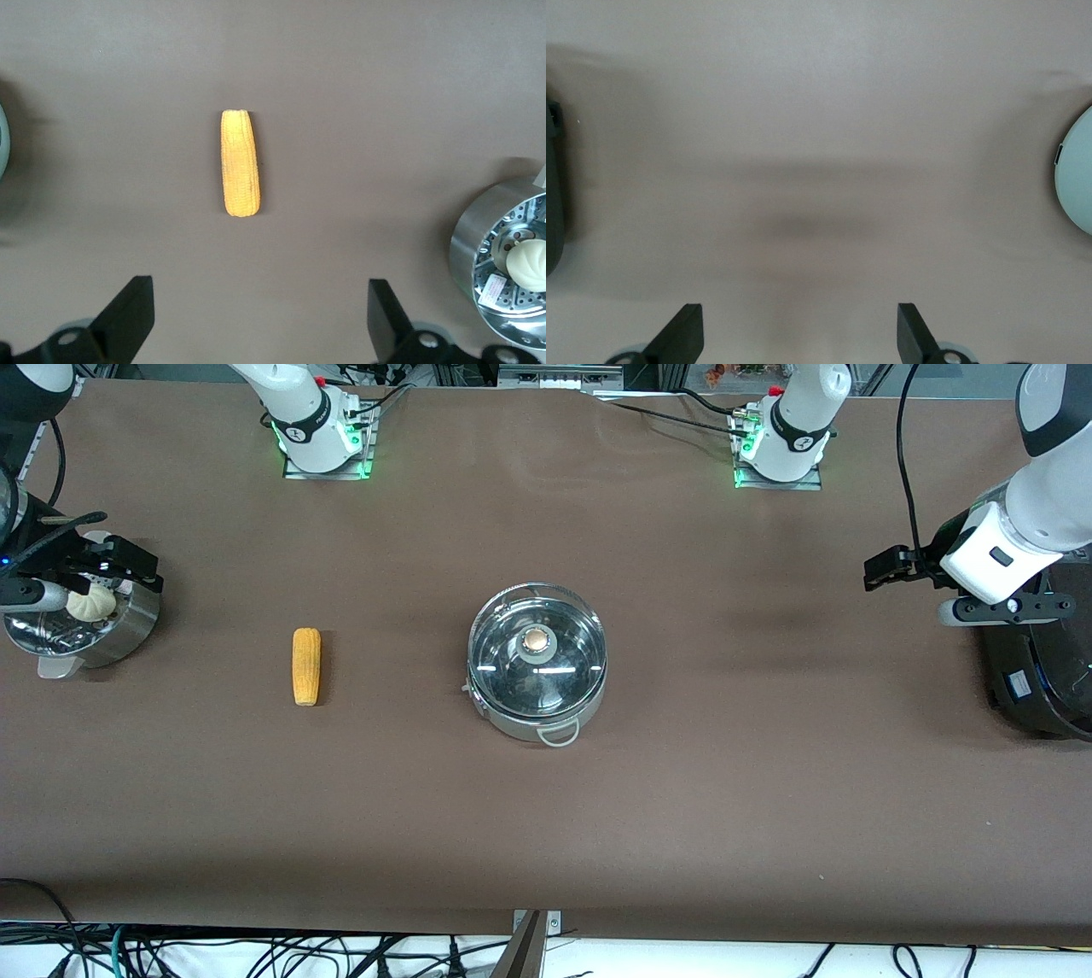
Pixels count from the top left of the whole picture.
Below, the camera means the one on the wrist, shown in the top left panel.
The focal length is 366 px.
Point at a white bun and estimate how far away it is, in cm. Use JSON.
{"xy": [537, 264], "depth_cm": 50.5}
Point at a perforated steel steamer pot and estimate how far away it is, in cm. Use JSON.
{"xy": [474, 257], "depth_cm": 49.1}
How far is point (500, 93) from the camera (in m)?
0.529
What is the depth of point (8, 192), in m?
0.564
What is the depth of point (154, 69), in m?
0.529
